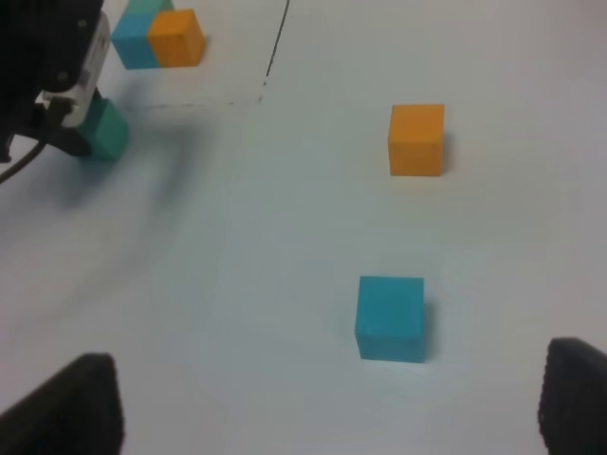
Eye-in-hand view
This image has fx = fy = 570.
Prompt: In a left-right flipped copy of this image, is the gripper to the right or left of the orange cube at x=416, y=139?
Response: right

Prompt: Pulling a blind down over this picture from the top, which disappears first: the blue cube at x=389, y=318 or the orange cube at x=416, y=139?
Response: the orange cube

